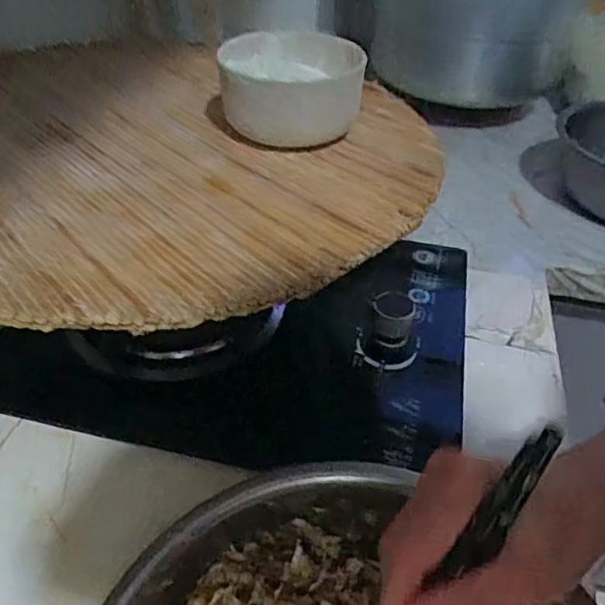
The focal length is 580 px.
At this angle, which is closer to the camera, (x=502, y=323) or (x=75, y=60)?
(x=75, y=60)

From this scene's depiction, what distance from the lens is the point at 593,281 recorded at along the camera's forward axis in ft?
2.14

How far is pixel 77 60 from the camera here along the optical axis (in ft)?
1.71

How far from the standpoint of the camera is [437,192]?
393 mm

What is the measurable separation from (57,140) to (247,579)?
0.32 metres

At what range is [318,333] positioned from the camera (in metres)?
0.52

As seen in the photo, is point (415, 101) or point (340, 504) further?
point (415, 101)

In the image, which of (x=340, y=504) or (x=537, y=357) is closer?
(x=340, y=504)

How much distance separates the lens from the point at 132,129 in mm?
440

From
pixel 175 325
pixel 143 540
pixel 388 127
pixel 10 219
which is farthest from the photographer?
pixel 388 127

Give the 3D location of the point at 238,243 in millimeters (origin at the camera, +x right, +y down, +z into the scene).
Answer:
(-37, -34, 335)

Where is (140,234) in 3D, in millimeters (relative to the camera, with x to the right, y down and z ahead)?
(-96, -40, 342)

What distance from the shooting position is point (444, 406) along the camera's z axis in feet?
1.62

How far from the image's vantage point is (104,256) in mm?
326

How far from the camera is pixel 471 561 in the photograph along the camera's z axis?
0.779 feet

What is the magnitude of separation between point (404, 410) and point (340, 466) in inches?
5.53

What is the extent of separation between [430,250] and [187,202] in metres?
0.35

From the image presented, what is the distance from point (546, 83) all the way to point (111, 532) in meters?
0.85

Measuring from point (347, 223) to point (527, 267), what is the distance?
0.37 metres

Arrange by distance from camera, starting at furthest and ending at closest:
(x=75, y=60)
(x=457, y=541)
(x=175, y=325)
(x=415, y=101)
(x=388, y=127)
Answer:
(x=415, y=101), (x=75, y=60), (x=388, y=127), (x=175, y=325), (x=457, y=541)

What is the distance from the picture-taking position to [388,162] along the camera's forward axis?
41.7 cm

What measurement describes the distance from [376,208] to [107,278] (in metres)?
0.17

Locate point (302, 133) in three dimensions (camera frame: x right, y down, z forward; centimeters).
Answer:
(0.0, -12.0, 41.1)
